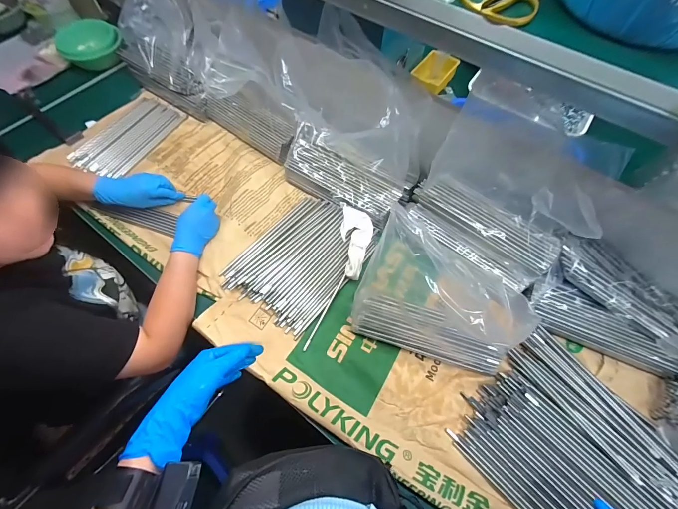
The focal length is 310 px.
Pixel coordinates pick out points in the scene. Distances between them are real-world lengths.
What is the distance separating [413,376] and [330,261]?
28.1 centimetres

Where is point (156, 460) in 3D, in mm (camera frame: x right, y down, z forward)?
(-192, 217, 326)

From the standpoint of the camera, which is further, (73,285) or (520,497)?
(73,285)

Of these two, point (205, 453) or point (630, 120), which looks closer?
point (630, 120)

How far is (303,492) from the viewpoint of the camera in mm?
421

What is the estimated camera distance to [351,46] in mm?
583

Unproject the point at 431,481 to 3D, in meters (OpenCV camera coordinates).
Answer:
(0.156, 0.380, 0.519)

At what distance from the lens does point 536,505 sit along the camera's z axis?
50.6cm

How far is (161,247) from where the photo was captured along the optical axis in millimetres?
721

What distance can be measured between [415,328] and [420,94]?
0.417 meters

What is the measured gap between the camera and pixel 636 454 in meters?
0.511

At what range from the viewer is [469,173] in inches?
23.51

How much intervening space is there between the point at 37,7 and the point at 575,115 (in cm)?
178.1

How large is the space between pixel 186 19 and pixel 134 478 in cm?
95.2

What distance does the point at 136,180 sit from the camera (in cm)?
70.7

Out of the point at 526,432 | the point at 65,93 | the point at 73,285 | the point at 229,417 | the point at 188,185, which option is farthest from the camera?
the point at 229,417

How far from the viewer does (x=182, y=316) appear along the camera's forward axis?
0.624m

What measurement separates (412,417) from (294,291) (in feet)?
1.074

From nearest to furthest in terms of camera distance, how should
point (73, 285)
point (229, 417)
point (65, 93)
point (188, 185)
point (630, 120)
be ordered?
1. point (630, 120)
2. point (73, 285)
3. point (188, 185)
4. point (65, 93)
5. point (229, 417)

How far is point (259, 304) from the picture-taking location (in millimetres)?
652

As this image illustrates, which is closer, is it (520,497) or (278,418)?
(520,497)

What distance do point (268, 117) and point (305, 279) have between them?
42.8 cm

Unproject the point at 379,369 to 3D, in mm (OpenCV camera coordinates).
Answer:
(79, 224, 605)
